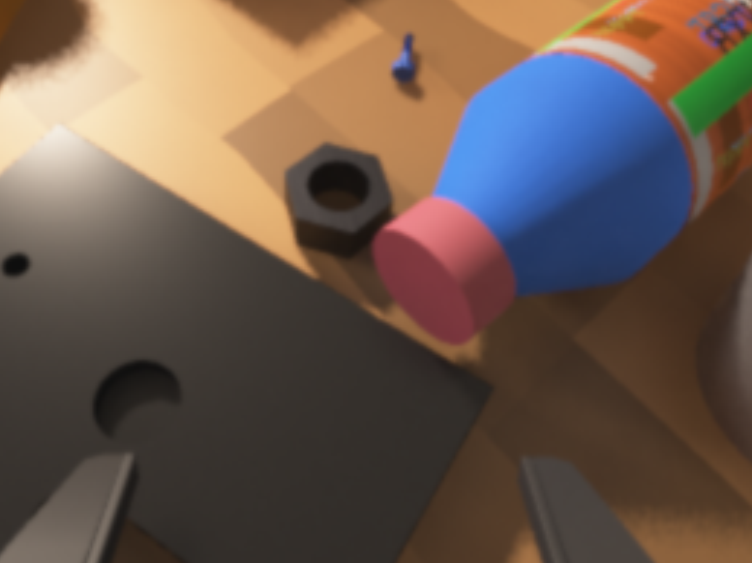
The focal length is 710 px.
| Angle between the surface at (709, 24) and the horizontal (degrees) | 3° |
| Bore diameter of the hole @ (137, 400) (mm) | 18 mm |
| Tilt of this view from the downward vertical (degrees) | 29° |
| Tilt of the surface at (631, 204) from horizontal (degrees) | 53° |
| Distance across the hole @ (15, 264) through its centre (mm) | 6 mm |
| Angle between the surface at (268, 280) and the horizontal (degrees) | 0° |
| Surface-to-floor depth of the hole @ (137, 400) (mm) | 6 mm |
